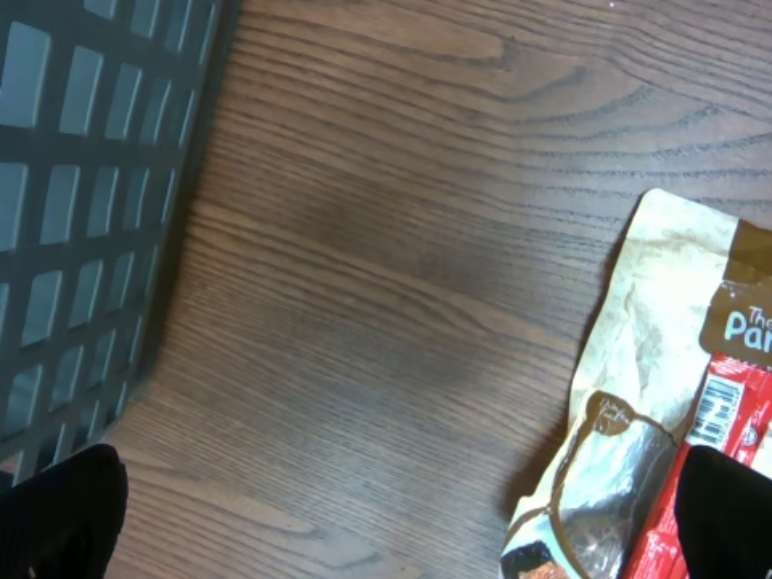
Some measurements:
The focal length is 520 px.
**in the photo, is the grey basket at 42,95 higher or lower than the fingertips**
In the photo, the grey basket at 42,95 appears higher than the fingertips.

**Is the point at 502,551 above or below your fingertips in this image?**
In the image, the point at 502,551 is below the fingertips.

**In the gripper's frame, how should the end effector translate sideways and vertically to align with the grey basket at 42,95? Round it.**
Move the gripper 9 centimetres left and 6 centimetres up.

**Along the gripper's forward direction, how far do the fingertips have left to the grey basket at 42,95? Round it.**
Around 8 centimetres to go.

